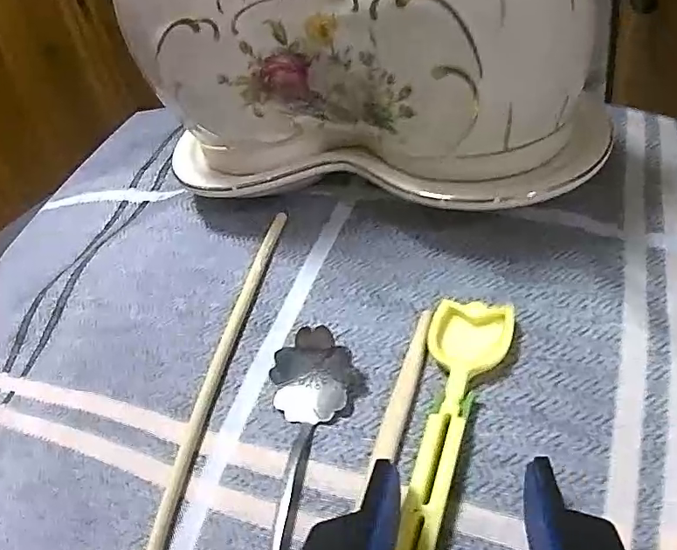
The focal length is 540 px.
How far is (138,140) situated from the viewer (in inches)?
12.20

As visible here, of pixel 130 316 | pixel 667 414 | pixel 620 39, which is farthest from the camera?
pixel 620 39

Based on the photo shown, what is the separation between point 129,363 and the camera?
0.614 feet

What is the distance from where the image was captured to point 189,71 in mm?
171

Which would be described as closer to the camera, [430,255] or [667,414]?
[667,414]

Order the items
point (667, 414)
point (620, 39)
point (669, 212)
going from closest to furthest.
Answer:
point (667, 414) → point (669, 212) → point (620, 39)

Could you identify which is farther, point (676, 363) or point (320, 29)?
point (320, 29)

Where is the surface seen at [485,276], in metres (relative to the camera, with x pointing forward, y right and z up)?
(0.173, 0.048, 0.000)

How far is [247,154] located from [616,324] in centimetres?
14.6

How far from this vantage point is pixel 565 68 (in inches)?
5.62

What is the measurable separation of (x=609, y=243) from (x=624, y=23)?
0.283 m

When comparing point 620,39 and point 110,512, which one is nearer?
point 110,512

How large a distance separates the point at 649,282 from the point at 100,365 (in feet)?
0.652

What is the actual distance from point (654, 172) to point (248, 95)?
157 mm

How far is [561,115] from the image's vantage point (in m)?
0.158

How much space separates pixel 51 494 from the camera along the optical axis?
15.7 cm

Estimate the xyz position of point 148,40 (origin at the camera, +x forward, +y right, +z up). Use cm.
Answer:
(16.8, -7.0, 8.2)

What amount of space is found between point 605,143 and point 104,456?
8.02 inches

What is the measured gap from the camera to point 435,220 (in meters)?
0.197

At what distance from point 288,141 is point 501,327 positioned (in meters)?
0.105

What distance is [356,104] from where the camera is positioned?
167mm

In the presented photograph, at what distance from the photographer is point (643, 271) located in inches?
6.15

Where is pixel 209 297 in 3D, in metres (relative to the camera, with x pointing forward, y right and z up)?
(0.199, -0.049, -0.007)
